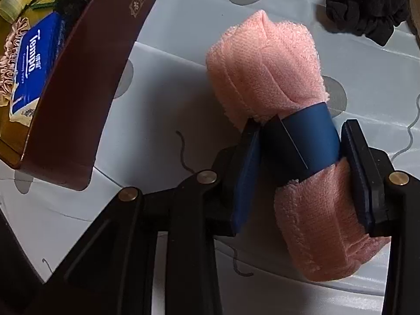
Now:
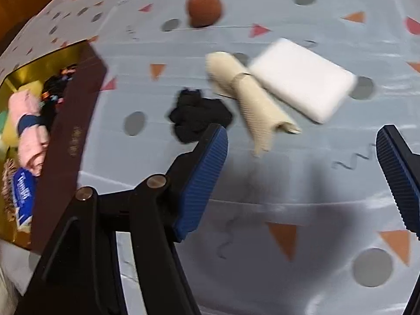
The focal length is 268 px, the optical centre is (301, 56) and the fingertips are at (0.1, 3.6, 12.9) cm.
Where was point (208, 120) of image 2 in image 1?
[393, 6]
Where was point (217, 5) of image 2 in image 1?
out of view
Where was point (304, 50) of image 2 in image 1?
out of view
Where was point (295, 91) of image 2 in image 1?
out of view
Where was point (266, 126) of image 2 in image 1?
out of view
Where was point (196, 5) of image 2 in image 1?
out of view
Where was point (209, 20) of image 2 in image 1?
out of view
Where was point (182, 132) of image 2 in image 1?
[340, 14]
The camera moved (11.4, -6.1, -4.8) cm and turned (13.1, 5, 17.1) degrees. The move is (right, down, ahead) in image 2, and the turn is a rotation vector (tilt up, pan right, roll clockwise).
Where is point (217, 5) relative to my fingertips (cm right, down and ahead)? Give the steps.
Match in image 1: out of view, so can't triangulate
Depth: about 33.8 cm
Right of the camera: about -11.2 cm
Down from the camera: about -6.8 cm
Offset = (right, down, depth) - fingertips = (-11.2, -6.8, 33.8) - (0.1, 3.6, 12.9) = (-11.3, -10.4, 20.9) cm
Between the fingers? no
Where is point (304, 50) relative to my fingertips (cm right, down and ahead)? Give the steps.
Match in image 1: out of view, so can't triangulate
Depth: about 27.5 cm
Right of the camera = (x - centre x) * depth / focal length = (304 - 301) * 27.5 / 268 = 0.3 cm
Down from the camera = (y - centre y) * depth / focal length = (50 - 56) * 27.5 / 268 = -0.6 cm
Offset = (right, down, depth) - fingertips = (0.3, -0.6, 27.5) - (0.1, 3.6, 12.9) = (0.2, -4.2, 14.6) cm
Between the fingers? no
